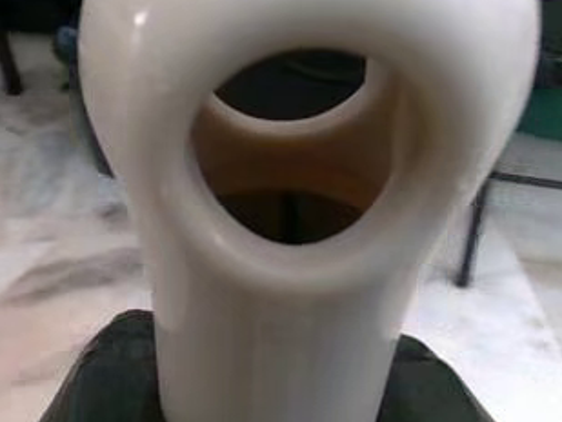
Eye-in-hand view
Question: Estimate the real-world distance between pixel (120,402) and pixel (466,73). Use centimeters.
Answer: Close to 4.4 cm.

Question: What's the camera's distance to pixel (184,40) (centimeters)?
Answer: Approximately 6.2 cm.

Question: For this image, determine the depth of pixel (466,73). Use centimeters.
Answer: About 6.9 cm from the camera.

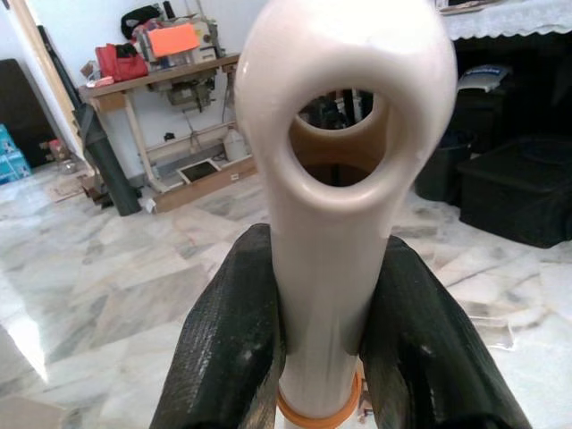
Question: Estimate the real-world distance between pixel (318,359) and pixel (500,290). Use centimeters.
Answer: Close to 124.1 cm.

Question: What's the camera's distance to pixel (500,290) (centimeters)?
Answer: Approximately 112.1 cm.

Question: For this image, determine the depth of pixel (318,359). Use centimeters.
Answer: About 7.8 cm from the camera.

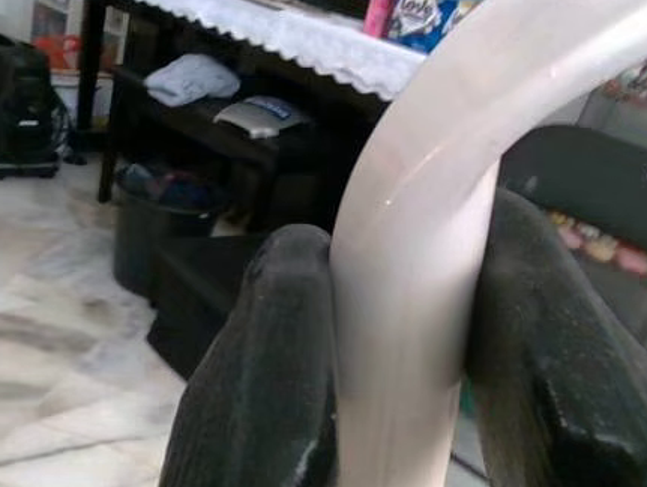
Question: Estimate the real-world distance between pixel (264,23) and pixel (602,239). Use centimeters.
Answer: Close to 99.4 cm.

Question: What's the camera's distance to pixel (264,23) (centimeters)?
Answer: Approximately 152.2 cm.

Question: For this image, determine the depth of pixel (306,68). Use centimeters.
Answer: About 149.3 cm from the camera.

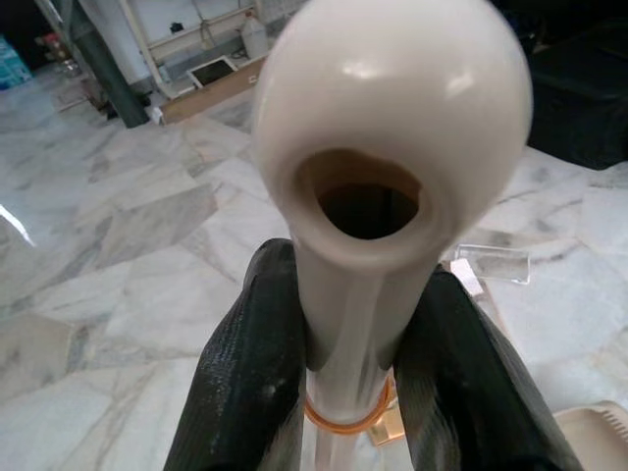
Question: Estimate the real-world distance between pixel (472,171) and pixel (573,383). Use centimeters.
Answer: Close to 91.8 cm.

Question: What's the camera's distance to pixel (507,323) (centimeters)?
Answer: Approximately 89.1 cm.

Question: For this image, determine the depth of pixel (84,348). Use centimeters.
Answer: About 107.1 cm from the camera.

